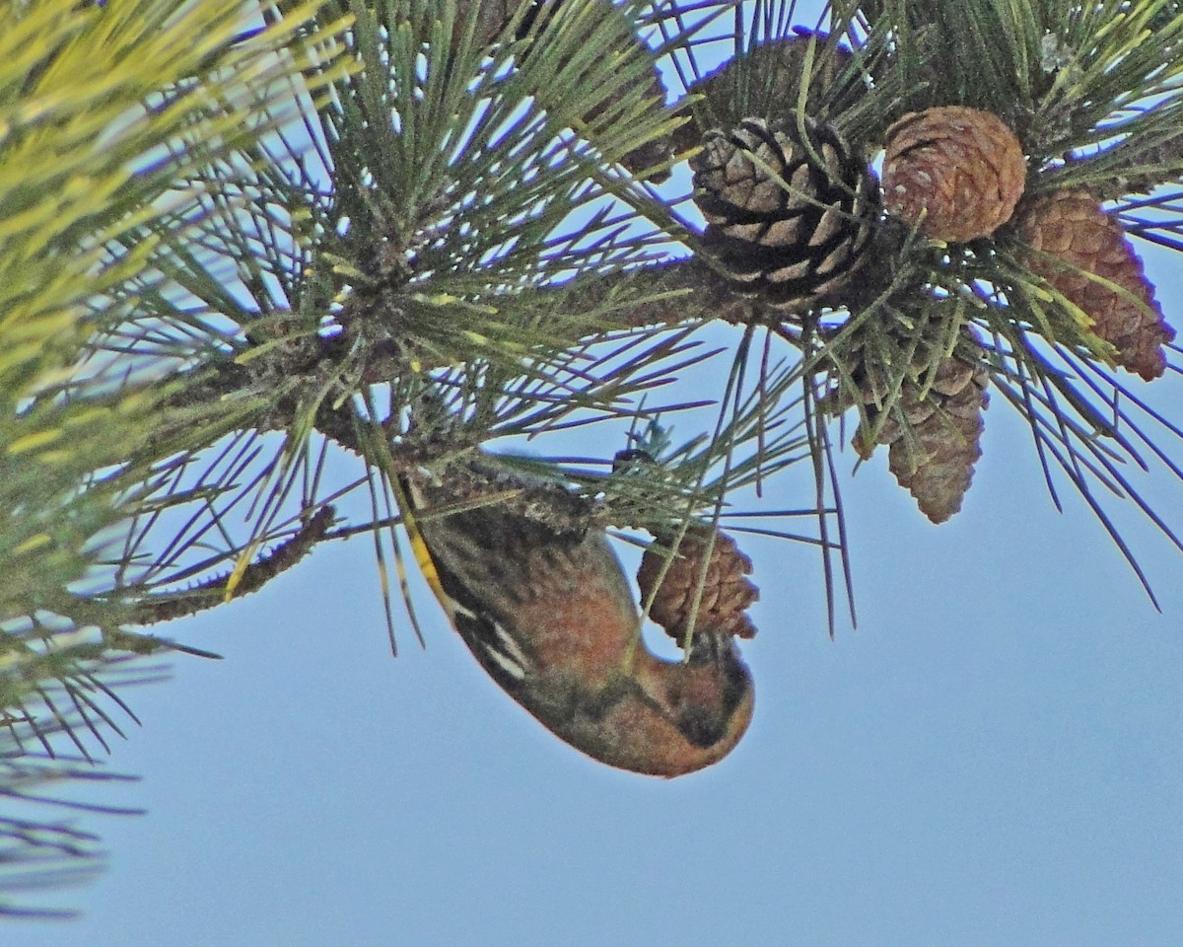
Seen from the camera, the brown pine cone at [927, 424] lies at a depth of 56.0 centimetres.
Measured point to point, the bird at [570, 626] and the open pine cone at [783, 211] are 20.7 centimetres apart.
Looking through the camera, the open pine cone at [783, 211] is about 51.6 centimetres away.
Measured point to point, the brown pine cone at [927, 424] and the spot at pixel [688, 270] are 7.8 centimetres apart.
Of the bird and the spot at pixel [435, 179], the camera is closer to the spot at pixel [435, 179].
